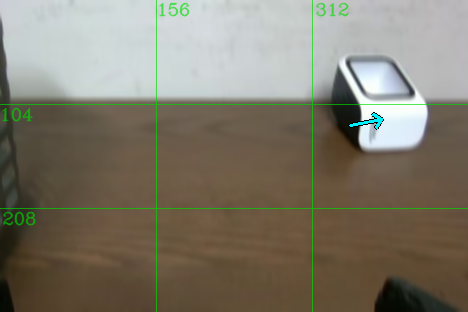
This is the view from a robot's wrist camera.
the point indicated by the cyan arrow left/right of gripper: right
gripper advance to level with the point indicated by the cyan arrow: 35.6 centimeters
